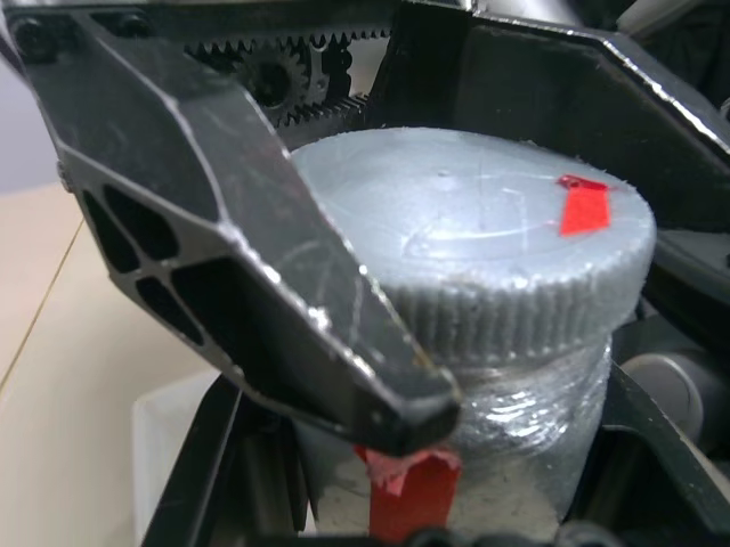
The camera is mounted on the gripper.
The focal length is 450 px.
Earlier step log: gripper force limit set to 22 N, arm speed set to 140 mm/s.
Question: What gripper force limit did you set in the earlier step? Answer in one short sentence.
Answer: The gripper force limit was set to 22 N.

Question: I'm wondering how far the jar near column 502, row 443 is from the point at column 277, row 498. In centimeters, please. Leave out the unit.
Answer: 3.4

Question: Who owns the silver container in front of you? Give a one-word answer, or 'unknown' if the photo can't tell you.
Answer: Unknown

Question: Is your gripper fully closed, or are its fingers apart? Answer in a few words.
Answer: Open, with fingers apart

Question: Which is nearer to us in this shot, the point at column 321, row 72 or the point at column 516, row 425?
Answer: point at column 516, row 425

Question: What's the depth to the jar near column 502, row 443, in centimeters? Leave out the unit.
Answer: 5.3

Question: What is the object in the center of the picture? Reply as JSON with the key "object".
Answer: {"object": "silver jar with a ridged lid"}

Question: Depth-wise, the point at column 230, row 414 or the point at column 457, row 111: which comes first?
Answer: point at column 230, row 414

